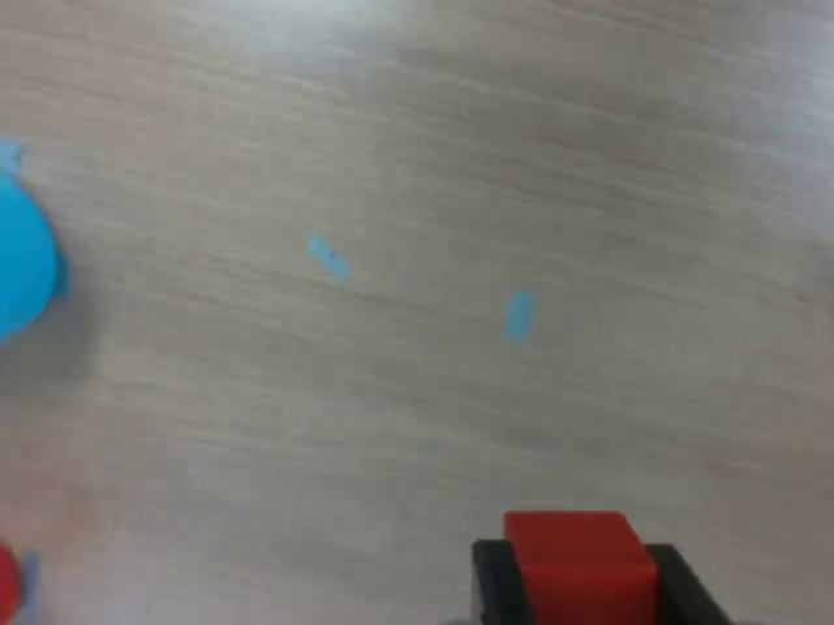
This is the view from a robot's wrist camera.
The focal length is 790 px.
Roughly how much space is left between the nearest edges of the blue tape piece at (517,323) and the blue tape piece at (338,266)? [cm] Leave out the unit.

7.5

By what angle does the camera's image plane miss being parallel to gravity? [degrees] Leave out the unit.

73

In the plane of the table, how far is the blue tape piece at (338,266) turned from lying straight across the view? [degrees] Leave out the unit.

42

